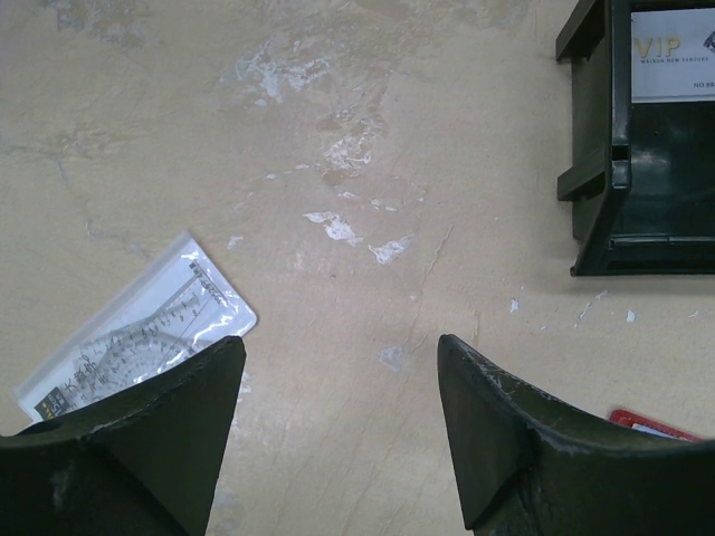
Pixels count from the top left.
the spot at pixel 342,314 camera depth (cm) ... 29
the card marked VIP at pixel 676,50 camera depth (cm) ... 26
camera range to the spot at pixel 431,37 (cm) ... 29
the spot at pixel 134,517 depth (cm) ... 7
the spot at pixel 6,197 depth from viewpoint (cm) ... 32
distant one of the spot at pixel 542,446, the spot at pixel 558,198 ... spot at pixel 558,198
